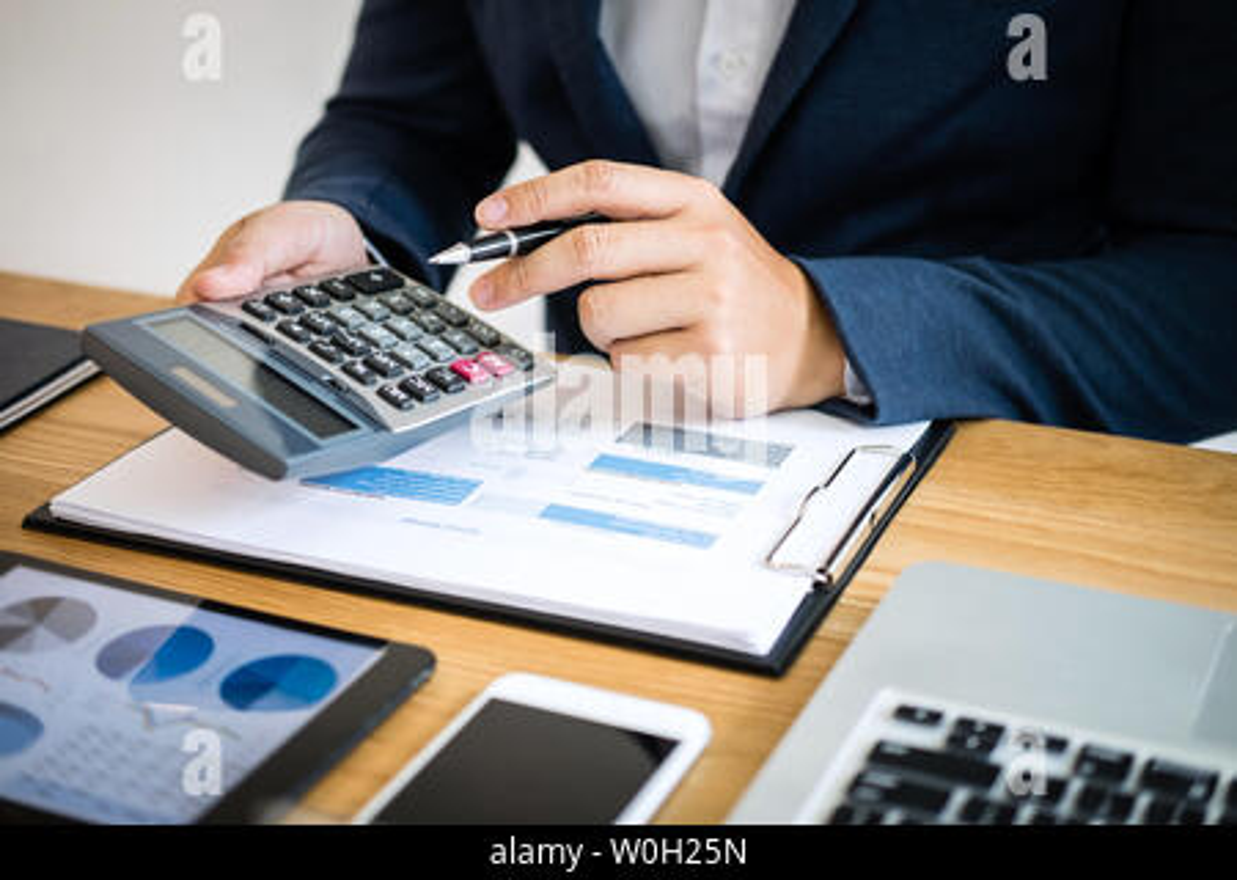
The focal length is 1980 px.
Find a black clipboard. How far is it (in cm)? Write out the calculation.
Location: (625, 636)
Endpoints: (23, 521), (872, 545)
Size in pixels = sqrt((872 - 23)^2 + (545 - 521)^2) = 849 px
Physical size ≈ 27.6 cm
Depth = focal length * physical size / size in pixels = 1980 * 27.6 / 849 = 64.4 cm
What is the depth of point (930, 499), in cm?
67.8
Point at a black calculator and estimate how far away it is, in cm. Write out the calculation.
Location: (320, 372)
Endpoints: (100, 367), (551, 367)
Size in pixels = 551 - 100 = 451 px
Physical size ≈ 15.8 cm
Depth = focal length * physical size / size in pixels = 1980 * 15.8 / 451 = 69.4 cm
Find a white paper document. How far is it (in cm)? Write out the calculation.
Location: (523, 512)
Endpoints: (53, 504), (911, 446)
Size in pixels = sqrt((911 - 53)^2 + (504 - 446)^2) = 860 px
Physical size ≈ 28.8 cm
Depth = focal length * physical size / size in pixels = 1980 * 28.8 / 860 = 66.3 cm
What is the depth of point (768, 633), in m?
0.592
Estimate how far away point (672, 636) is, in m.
0.601
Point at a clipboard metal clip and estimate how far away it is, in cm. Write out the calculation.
Location: (842, 515)
Endpoints: (790, 573), (900, 449)
Size in pixels = sqrt((900 - 790)^2 + (573 - 449)^2) = 166 px
Physical size ≈ 5.5 cm
Depth = focal length * physical size / size in pixels = 1980 * 5.5 / 166 = 65.6 cm
